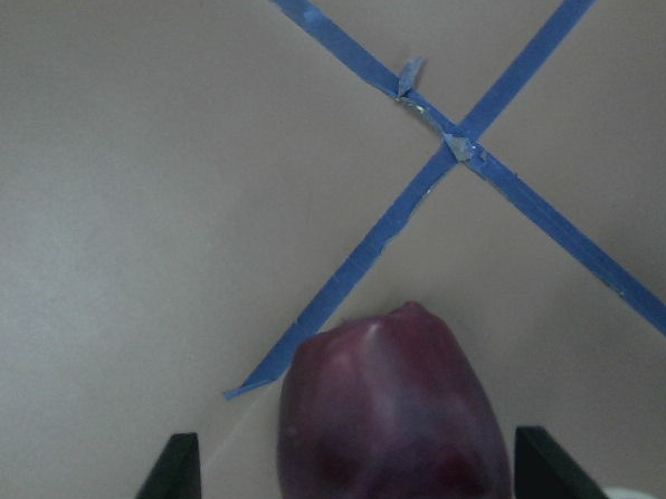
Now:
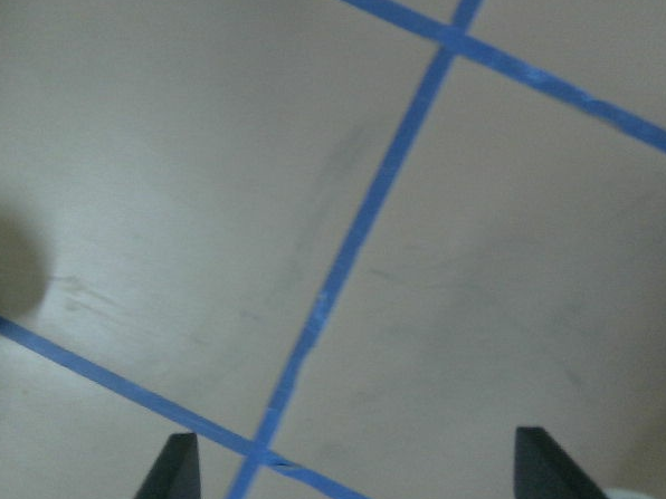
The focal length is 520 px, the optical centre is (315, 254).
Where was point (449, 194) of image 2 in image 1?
out of view
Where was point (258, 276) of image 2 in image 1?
out of view
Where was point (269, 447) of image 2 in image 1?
out of view
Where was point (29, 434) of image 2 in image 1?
out of view
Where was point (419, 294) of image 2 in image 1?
out of view
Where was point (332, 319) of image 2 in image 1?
out of view
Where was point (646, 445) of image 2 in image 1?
out of view
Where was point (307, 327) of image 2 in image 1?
out of view
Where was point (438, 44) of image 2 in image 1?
out of view
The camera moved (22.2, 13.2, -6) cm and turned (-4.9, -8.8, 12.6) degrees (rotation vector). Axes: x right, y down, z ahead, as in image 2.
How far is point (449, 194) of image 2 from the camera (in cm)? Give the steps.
Match in image 1: out of view, so can't triangulate
Depth by eye ≈ 25.8 cm
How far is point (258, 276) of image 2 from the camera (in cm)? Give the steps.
Match in image 1: out of view, so can't triangulate
Depth by eye ≈ 27.1 cm
